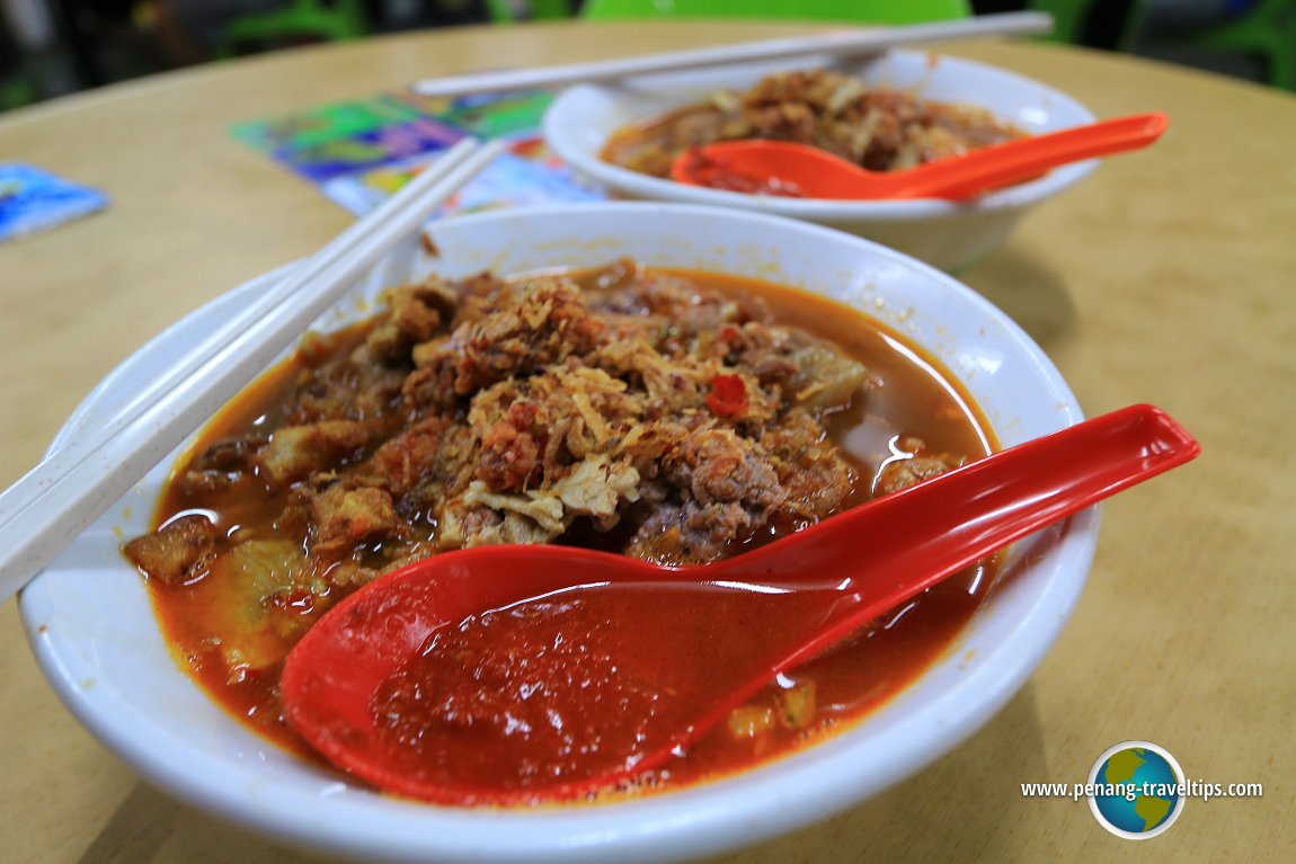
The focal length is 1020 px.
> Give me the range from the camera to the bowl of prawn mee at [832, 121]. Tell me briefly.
Around 301 mm.
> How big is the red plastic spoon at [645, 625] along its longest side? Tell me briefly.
Around 138 mm long.
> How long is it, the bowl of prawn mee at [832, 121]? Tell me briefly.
It's 168 mm long.
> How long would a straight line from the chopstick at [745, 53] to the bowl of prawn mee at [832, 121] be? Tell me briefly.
Straight line: 55 mm.
